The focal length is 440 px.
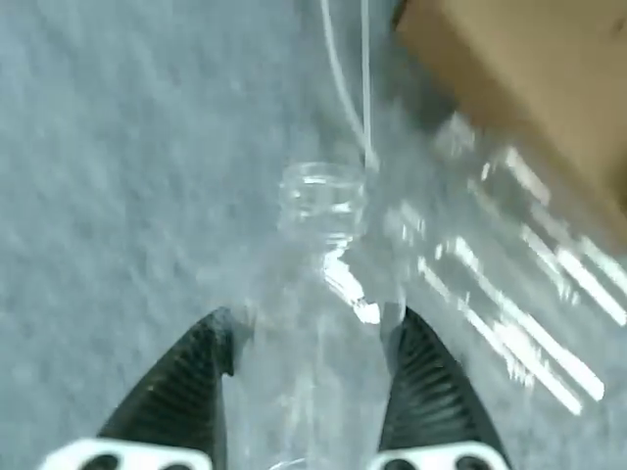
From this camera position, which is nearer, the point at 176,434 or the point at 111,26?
the point at 176,434

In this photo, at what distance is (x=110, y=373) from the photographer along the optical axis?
19.4 centimetres

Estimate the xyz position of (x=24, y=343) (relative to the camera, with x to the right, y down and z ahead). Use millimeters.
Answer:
(-129, 46, 191)

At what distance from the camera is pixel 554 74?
0.732ft

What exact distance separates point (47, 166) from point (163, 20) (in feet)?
0.27

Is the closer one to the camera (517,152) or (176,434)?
(176,434)

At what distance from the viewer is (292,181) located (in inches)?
8.13

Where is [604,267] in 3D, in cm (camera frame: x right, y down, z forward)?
(14.1, 1.6, 22.2)

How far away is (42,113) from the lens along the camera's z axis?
19.5 centimetres

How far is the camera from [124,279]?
0.20m

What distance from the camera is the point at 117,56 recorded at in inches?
7.85

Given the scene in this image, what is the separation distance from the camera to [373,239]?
0.21 meters

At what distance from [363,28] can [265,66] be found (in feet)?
0.17

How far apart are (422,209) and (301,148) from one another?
0.214 feet

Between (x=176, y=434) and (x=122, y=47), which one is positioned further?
(x=122, y=47)

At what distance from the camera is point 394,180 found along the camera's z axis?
212mm

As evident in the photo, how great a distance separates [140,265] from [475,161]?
165 mm
